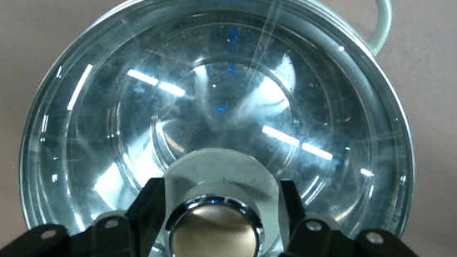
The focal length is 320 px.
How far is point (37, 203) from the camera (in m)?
0.201
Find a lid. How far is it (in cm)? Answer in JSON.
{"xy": [241, 67], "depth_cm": 30.4}
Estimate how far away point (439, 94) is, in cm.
33.1
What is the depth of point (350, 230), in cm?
21.2
